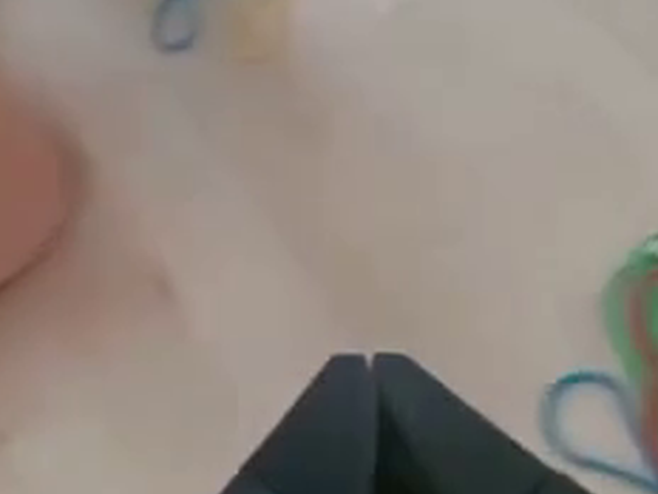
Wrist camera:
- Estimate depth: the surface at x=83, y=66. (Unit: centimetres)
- 45.2 centimetres or so.
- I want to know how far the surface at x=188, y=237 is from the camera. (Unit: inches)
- Depth: 14.9 inches.
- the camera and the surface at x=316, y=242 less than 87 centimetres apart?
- yes
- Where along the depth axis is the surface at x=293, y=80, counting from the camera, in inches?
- I'd say 15.6 inches.
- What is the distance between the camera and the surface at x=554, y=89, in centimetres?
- Its depth is about 34.8 centimetres.
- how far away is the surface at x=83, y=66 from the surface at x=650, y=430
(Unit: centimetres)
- Roughly 31.3 centimetres.
